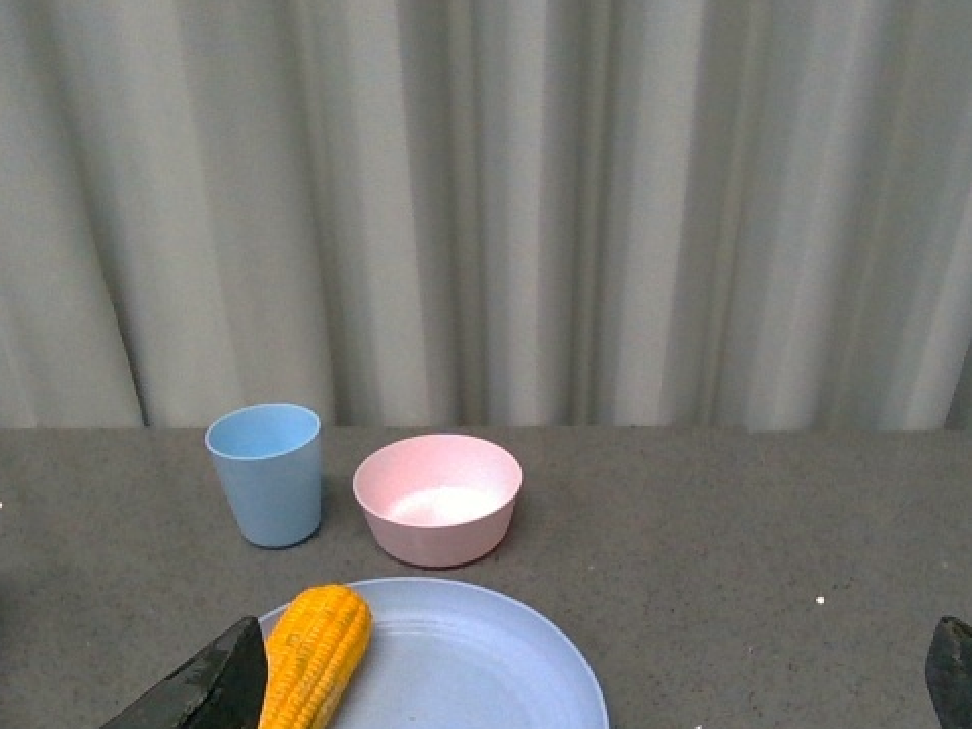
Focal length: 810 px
forward distance from the fingertips along the gripper's axis to the corn at (317, 644)	243 mm
the corn at (317, 644) side relative to gripper (left/right)	left
Cam-frame TCP up/down to face the corn at (317, 644)	down
